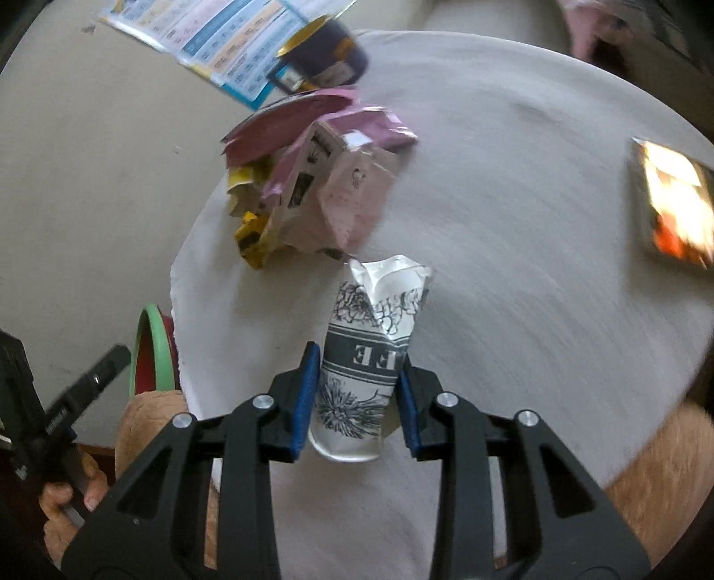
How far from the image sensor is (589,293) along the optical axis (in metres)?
0.091

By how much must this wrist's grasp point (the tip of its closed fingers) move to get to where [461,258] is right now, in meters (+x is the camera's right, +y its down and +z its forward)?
(0.054, -0.048, 0.006)

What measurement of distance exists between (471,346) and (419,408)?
58mm

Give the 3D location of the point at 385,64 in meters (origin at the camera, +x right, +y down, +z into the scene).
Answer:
(0.032, -0.234, 0.227)

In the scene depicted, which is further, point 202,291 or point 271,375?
point 202,291

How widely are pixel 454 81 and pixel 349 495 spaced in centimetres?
30.5

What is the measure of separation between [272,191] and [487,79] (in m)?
0.186

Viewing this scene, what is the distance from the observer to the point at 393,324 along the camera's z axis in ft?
0.317

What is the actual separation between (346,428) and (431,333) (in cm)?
6.6

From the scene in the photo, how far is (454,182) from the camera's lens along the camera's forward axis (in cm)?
14.8

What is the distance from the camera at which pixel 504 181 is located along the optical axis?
12.9 centimetres

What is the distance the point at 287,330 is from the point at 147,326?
441 mm

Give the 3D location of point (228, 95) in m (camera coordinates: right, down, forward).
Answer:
(-0.317, -0.460, 0.513)

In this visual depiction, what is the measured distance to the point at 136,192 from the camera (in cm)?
43.2

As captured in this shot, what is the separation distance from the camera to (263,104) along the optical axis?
1.936 ft

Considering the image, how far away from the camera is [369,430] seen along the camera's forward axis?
0.297 feet

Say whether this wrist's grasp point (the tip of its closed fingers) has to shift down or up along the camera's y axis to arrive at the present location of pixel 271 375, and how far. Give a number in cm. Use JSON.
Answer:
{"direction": "down", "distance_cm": 3.6}

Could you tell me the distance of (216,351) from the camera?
0.828 feet

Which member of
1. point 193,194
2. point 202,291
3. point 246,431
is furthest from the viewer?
point 193,194

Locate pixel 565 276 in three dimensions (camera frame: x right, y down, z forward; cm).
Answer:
(9.7, -0.2, 10.0)

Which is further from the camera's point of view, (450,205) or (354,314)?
(450,205)

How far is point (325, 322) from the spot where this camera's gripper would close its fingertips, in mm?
53

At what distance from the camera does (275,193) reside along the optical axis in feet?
0.585

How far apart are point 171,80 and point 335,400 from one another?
717mm

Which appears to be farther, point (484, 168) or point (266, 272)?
point (266, 272)

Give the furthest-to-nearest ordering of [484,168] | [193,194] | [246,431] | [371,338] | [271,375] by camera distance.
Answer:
[193,194] → [271,375] → [484,168] → [371,338] → [246,431]

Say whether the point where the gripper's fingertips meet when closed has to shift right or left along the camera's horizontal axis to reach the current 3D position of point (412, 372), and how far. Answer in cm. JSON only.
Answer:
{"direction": "right", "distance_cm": 1.9}
